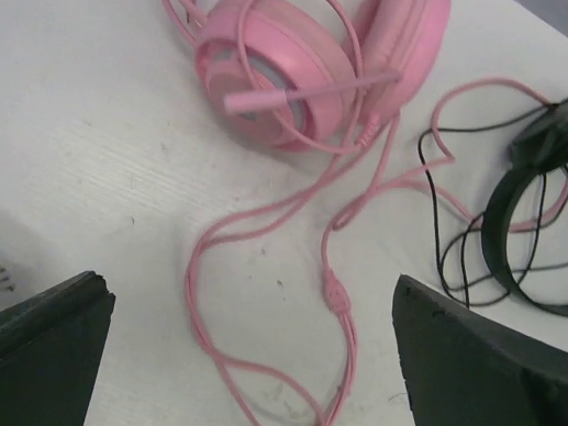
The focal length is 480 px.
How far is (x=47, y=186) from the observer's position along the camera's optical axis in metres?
0.32

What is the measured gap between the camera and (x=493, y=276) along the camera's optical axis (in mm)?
391

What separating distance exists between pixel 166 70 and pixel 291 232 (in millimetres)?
147

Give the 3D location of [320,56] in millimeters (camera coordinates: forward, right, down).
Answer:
(259, 19, -84)

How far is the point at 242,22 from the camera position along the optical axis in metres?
0.25

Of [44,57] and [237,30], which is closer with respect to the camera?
[237,30]

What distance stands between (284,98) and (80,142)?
16.0 cm

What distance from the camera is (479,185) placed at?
0.40 m

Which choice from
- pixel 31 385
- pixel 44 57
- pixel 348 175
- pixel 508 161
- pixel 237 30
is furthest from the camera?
pixel 508 161

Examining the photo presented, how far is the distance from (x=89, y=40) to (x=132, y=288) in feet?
0.57

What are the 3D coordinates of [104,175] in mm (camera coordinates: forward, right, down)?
(325, -124, -26)

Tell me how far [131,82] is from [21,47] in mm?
75

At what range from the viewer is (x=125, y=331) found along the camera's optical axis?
325mm

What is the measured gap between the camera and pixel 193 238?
0.34 meters

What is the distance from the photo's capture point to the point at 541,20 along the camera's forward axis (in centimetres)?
41.9

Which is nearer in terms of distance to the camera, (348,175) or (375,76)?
(375,76)

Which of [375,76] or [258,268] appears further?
[258,268]

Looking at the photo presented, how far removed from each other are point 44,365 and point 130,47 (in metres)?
0.28

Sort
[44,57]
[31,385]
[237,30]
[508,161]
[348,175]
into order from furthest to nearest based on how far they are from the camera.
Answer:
[508,161], [348,175], [44,57], [237,30], [31,385]

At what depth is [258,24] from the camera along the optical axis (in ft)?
0.83

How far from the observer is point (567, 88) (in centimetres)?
42.3

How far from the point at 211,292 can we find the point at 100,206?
9.8 centimetres

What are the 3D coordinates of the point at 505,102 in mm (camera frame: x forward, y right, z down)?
(407, 185, -92)
